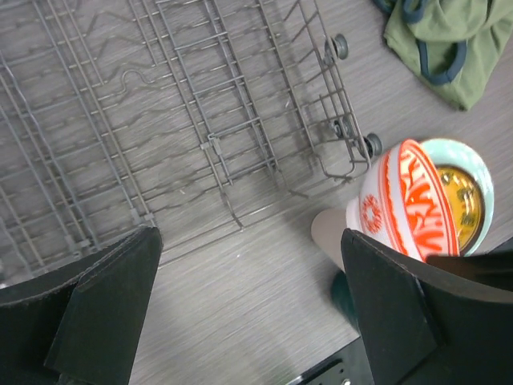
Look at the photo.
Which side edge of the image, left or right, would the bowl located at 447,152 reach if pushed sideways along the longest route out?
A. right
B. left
B.
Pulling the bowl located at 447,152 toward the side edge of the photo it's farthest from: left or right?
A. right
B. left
B.
